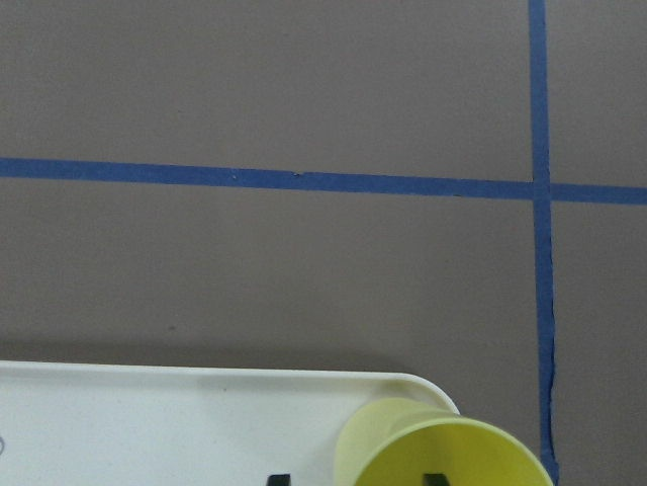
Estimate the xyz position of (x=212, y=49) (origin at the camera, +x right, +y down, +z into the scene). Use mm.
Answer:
(-59, -105, 250)

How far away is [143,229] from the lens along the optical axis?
23.8 cm

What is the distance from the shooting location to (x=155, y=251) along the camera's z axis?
237 mm

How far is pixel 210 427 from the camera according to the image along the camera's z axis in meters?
0.228

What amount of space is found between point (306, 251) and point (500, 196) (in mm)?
110

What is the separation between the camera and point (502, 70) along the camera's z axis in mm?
264

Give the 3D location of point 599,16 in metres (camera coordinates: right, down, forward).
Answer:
(0.161, -0.134, 0.273)

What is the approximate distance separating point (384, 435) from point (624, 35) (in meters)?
0.264

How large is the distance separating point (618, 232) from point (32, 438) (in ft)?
1.044

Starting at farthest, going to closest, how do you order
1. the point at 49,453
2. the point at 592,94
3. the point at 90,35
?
1. the point at 592,94
2. the point at 90,35
3. the point at 49,453

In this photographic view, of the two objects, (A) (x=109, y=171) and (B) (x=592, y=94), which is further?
(B) (x=592, y=94)

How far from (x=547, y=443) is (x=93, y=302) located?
242 millimetres

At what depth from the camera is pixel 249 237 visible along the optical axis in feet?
0.793

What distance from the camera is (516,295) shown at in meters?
0.251

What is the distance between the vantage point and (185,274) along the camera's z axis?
23.7 centimetres

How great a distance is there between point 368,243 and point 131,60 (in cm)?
15.7

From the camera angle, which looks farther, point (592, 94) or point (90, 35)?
point (592, 94)

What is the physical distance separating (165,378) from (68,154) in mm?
123

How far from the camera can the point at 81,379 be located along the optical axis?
22.5 cm

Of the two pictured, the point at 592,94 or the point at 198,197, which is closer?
the point at 198,197

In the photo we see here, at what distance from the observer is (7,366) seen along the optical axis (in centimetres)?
22.0

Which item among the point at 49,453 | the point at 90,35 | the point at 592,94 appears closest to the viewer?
the point at 49,453

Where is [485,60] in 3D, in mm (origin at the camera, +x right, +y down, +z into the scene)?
(91, -104, 263)
